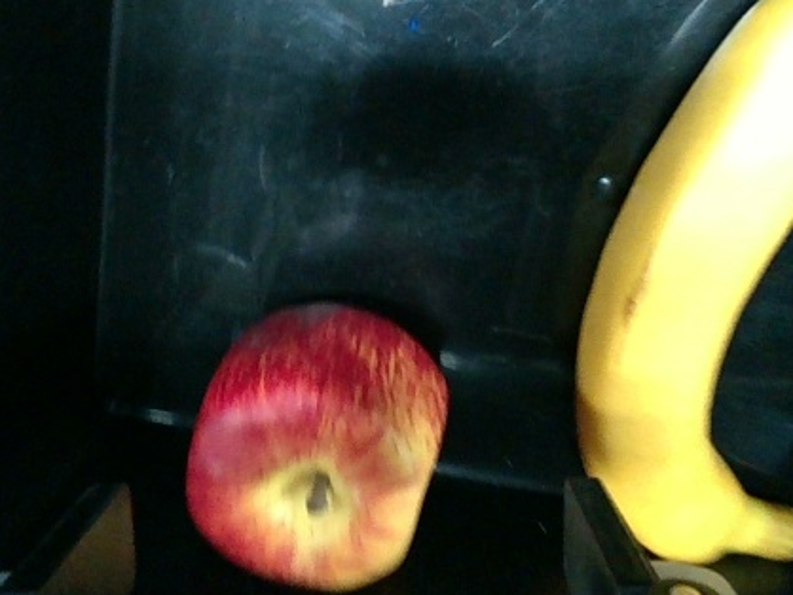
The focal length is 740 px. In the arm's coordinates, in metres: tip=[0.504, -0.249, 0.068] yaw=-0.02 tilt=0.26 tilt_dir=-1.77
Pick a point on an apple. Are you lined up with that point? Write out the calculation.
Apple: pixel (319, 444)
Spot straight below the gripper: (359, 451)
Offset right in the image ≈ -0.010 m
Offset up in the image ≈ 0.003 m
Image right, in the arm's axes = (cos(yaw), sin(yaw)) = (cos(-0.02), sin(-0.02)) = (1.000, -0.020)
Image up, in the arm's axes = (-sin(yaw), cos(yaw)) = (0.020, 1.000)
Move = offset right * image right + offset up * image up = -0.010 * (1.000, -0.020) + 0.003 * (0.020, 1.000) = (-0.010, 0.003) m
New position = tip + move = (0.504, -0.249) + (-0.010, 0.003) = (0.494, -0.246) m
Length of the move = sqrt((-0.010)^2 + 0.003^2) = 0.010 m
Lined up (within 0.02 m)? 0.010 < 0.02, so yes
